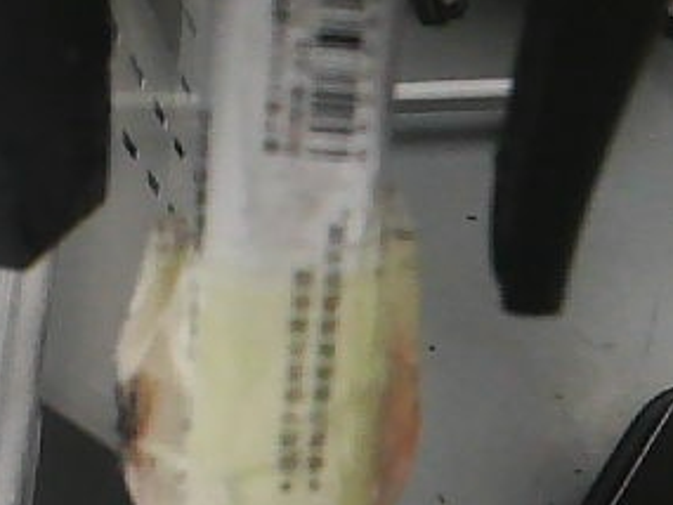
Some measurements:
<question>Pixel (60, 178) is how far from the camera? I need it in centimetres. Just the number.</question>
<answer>9.9</answer>
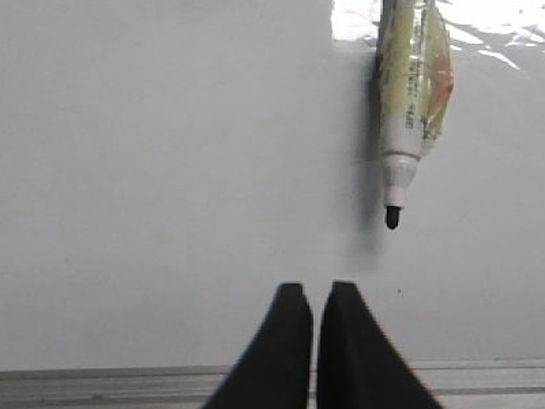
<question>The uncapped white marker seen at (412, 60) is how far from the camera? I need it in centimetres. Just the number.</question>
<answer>24.3</answer>
